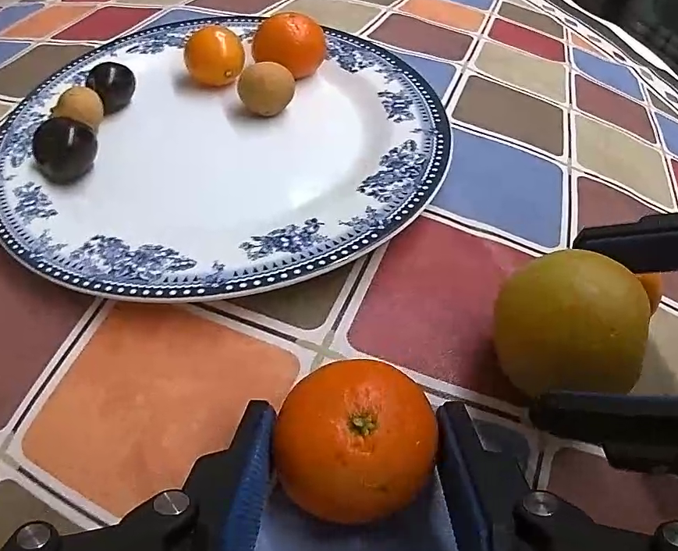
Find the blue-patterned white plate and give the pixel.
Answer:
(221, 198)

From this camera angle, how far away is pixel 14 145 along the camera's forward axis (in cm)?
18.1

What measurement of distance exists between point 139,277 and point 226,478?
7.9 cm

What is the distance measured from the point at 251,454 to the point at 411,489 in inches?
1.44

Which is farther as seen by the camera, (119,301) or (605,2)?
(605,2)

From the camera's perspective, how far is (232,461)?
9.0 centimetres

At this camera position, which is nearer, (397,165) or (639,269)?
(639,269)

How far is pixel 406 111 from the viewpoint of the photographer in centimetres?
21.8

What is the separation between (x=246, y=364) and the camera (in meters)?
0.141

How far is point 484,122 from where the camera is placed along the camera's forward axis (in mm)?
243

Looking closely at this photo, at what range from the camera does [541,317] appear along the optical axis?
0.118m

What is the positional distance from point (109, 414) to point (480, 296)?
0.130 meters

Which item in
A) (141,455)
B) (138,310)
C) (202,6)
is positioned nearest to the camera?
(141,455)

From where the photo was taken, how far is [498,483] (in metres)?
0.082

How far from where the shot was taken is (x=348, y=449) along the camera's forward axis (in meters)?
0.096

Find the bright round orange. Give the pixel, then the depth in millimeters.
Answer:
[356, 441], 97 millimeters

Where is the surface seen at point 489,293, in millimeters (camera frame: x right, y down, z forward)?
(54, 6, 168)

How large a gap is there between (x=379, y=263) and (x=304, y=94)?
0.370 feet

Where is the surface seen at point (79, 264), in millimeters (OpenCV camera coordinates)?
(-86, -4, 143)
